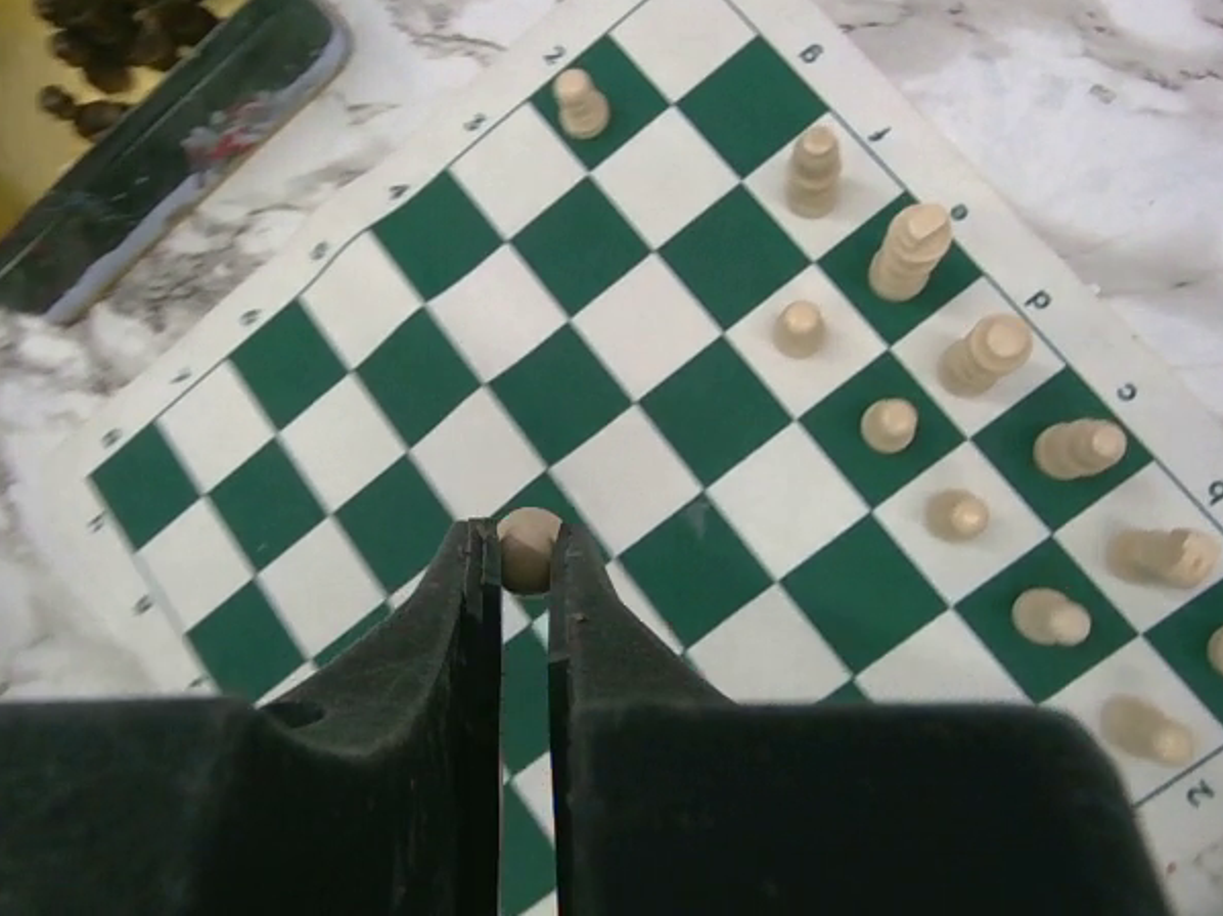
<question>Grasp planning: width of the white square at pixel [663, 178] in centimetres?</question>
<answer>3.7 cm</answer>
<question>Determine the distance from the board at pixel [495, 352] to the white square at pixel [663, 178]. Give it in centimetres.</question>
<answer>8.3 cm</answer>
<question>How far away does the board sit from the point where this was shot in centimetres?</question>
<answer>31.1 cm</answer>
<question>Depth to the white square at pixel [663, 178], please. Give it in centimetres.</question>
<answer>30.4 cm</answer>
